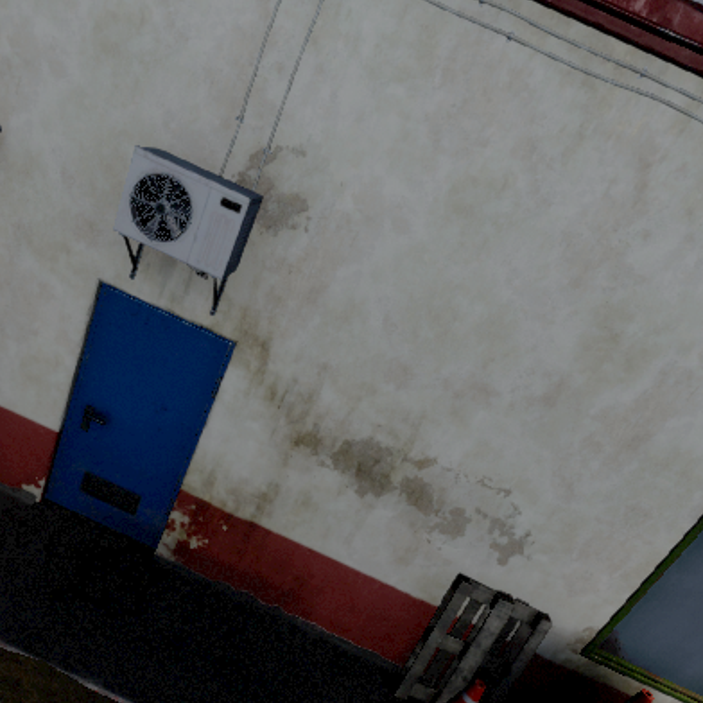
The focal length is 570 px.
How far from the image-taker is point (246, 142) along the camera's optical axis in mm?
3870

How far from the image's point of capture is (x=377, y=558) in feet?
15.4

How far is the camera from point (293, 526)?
15.3 ft

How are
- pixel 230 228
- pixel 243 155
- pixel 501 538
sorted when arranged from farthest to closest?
1. pixel 501 538
2. pixel 243 155
3. pixel 230 228

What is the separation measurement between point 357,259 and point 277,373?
103 centimetres

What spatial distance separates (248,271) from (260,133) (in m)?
0.89

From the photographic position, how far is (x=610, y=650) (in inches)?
190

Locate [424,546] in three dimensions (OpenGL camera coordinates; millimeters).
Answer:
(574, -1598, -4618)

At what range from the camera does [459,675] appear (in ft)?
15.2

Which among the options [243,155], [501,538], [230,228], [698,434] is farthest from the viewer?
[501,538]

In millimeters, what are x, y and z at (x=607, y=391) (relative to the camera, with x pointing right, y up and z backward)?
(1735, -305, -4165)

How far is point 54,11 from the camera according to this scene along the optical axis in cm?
373

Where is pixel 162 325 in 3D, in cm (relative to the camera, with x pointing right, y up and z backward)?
(-147, 19, -433)

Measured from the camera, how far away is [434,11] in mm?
3615

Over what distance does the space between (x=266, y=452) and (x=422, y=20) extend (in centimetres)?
306

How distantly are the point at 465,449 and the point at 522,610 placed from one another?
4.95 feet

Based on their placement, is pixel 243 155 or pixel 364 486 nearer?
pixel 243 155

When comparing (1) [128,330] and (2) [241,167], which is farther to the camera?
(1) [128,330]

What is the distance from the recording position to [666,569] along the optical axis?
178 inches

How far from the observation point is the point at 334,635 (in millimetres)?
4951

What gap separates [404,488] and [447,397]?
82cm

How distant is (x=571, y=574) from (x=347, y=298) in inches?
111

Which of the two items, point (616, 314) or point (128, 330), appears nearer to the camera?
point (616, 314)
